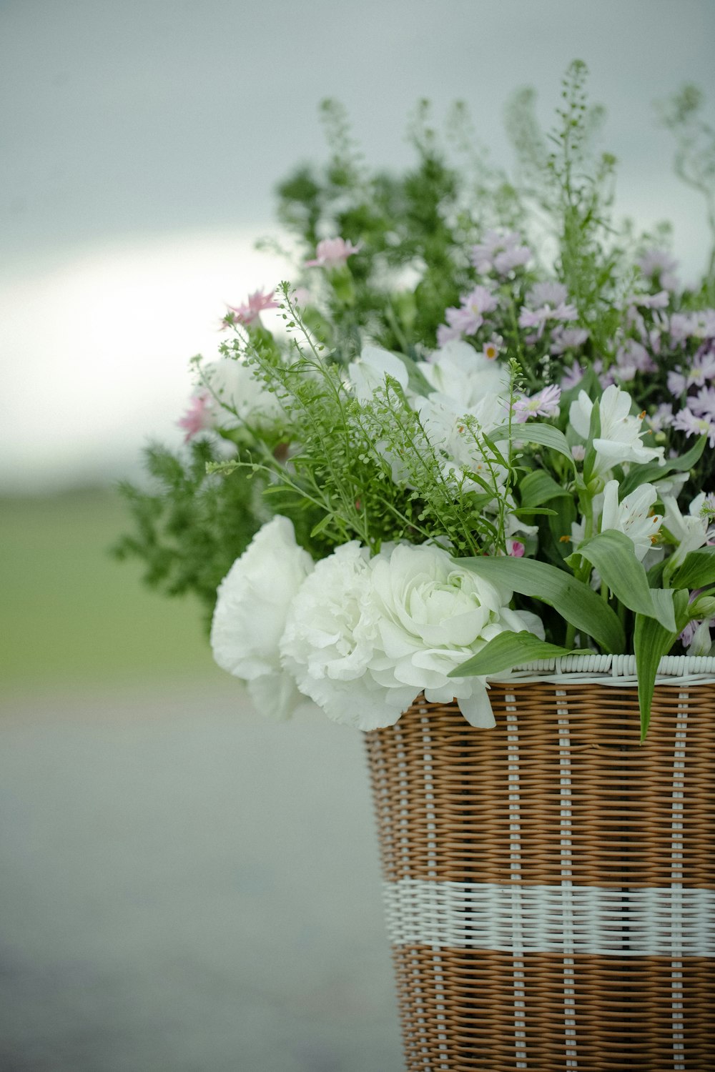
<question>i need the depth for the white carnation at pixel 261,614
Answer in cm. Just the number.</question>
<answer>54</answer>
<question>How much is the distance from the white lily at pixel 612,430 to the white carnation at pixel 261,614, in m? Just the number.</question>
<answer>0.16</answer>
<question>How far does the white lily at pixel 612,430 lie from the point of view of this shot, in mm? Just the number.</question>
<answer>496</answer>
